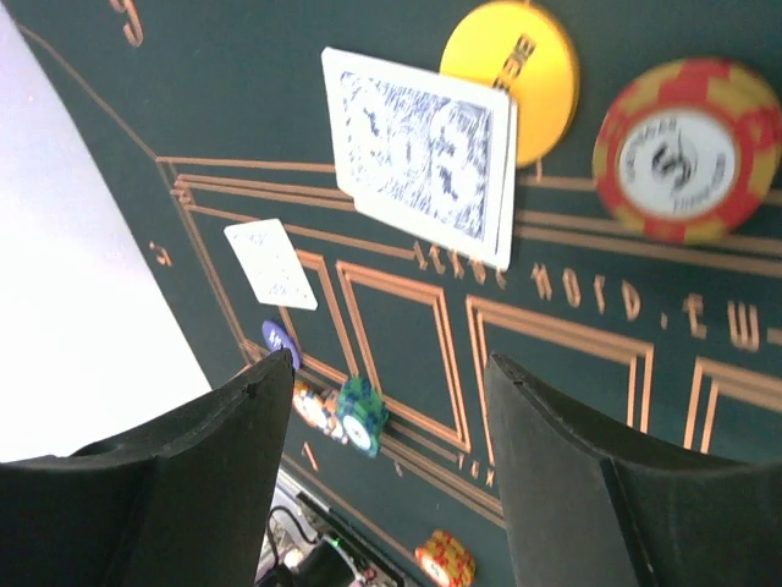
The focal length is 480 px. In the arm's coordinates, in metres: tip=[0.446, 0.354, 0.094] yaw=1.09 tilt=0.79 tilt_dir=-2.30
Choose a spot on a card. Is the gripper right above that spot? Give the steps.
Card: pixel (262, 245)
Going straight down, the gripper lands at: (510, 270)
Error right in the picture ~ -0.188 m
Error up in the picture ~ -0.072 m (as if seen from straight overhead; perspective puts the point's pixel above the landing spot)
Picture right, in the arm's axes = (cos(yaw), sin(yaw)) = (cos(1.09), sin(1.09)) = (0.462, 0.887)
Picture up, in the arm's axes = (-sin(yaw), cos(yaw)) = (-0.887, 0.462)
Move = error right * picture right + error up * picture up = -0.188 * (0.462, 0.887) + (-0.072) * (-0.887, 0.462) = (-0.023, -0.200) m
Goal = tip + move = (0.446, 0.354) + (-0.023, -0.200) = (0.423, 0.154) m
Distance to move = sqrt((-0.023)**2 + (-0.200)**2) = 0.201 m
Lined up (within 0.02 m)? 0.201 >= 0.02, so no
